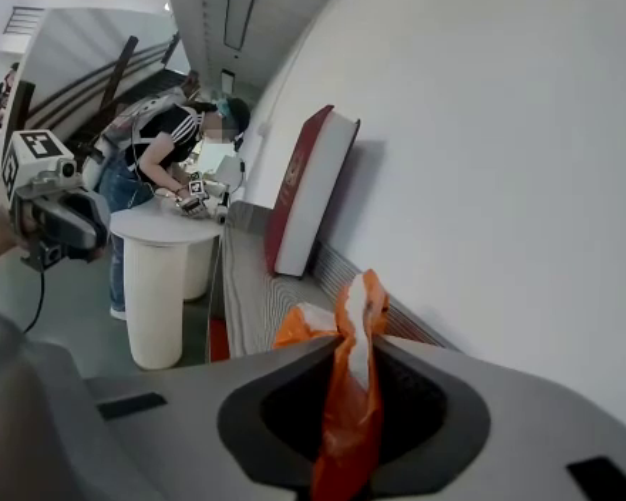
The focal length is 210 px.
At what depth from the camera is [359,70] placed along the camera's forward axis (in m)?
0.34

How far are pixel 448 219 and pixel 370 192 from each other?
118mm

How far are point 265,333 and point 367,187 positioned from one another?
20.1cm

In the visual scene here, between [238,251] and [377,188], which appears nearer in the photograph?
[377,188]

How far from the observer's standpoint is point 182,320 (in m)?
1.41

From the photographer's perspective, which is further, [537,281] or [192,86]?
[192,86]

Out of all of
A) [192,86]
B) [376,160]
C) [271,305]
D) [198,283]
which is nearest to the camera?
[271,305]

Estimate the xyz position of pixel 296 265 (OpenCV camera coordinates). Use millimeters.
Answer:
(-22, 20, 288)

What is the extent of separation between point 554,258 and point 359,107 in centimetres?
34.7

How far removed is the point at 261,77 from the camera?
3027 millimetres

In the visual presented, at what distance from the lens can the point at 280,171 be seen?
2.138 feet

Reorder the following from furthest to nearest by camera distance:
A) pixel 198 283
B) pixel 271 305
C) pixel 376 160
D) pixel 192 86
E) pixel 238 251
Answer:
pixel 192 86, pixel 198 283, pixel 238 251, pixel 376 160, pixel 271 305

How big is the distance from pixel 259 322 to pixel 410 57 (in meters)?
0.38

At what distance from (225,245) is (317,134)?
8.49 inches

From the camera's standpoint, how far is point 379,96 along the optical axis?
264 millimetres

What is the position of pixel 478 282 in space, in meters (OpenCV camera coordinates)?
(0.114, 0.025, 0.121)

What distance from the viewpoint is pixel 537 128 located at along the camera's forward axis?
0.276 feet

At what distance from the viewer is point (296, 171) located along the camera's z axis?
0.28 m

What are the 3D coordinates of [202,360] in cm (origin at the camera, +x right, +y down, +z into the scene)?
(-65.2, 62.9, 116.2)

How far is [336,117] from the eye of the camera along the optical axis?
0.739ft

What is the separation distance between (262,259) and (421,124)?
0.28m

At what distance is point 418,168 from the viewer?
18.5cm

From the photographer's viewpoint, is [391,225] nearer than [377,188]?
Yes
